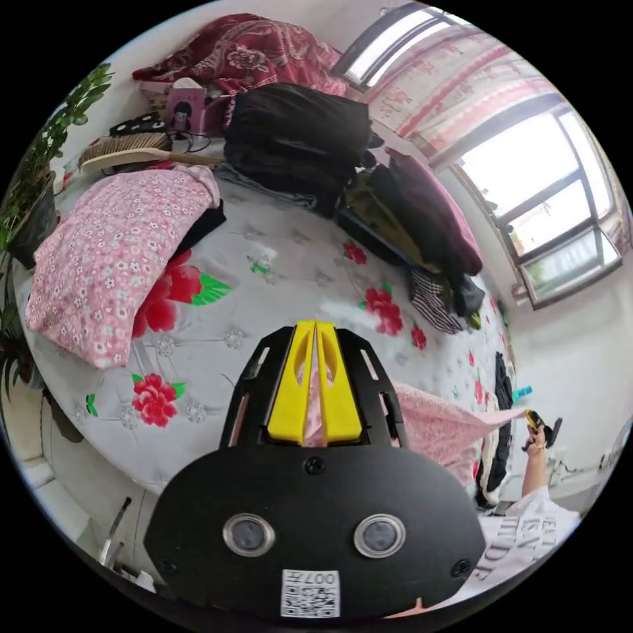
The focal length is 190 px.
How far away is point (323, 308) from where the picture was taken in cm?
38.7

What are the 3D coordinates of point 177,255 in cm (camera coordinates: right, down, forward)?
(-25.8, -12.0, 26.5)

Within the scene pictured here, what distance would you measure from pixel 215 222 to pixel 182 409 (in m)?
0.344

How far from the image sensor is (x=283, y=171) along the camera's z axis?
1.196 ft

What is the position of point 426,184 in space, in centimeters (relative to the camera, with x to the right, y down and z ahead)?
(22.2, -28.1, 27.8)

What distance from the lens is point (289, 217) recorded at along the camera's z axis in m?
0.425

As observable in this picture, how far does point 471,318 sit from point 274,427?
0.661m

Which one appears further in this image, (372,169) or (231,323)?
(372,169)

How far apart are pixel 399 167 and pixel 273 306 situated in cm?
38.0

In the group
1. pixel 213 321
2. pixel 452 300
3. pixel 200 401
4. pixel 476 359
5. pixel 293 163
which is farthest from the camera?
pixel 476 359

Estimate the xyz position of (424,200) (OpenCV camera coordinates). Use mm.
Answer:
(228, -260, 311)

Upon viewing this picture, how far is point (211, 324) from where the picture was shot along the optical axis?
0.274m

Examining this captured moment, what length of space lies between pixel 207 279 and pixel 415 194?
0.449 m

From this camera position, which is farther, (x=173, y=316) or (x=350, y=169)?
(x=350, y=169)

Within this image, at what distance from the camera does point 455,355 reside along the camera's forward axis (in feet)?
2.014

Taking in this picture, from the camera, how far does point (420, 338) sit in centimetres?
52.2

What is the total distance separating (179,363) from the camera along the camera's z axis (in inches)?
9.17

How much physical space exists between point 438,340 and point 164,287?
76.8cm

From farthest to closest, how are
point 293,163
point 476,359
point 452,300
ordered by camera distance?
1. point 476,359
2. point 452,300
3. point 293,163

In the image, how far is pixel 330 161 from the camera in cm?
36.8

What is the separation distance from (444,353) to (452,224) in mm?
446

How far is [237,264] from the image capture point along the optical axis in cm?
32.5
